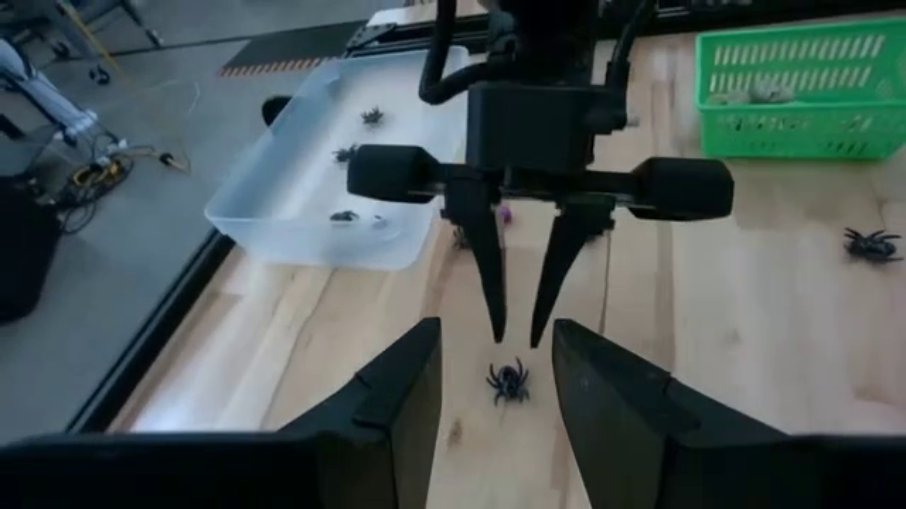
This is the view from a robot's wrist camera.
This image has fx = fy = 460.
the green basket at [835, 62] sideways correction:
Right by 305 millimetres
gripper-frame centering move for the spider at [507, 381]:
Right by 22 millimetres; down by 120 millimetres
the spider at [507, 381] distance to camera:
296 millimetres
